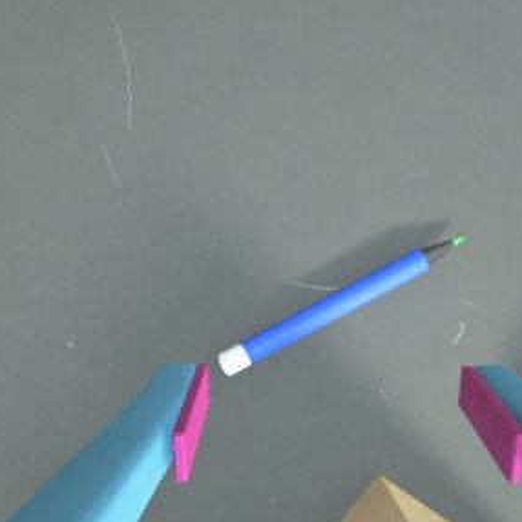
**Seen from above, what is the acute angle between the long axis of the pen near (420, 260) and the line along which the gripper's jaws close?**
approximately 28°

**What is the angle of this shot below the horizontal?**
approximately 81°

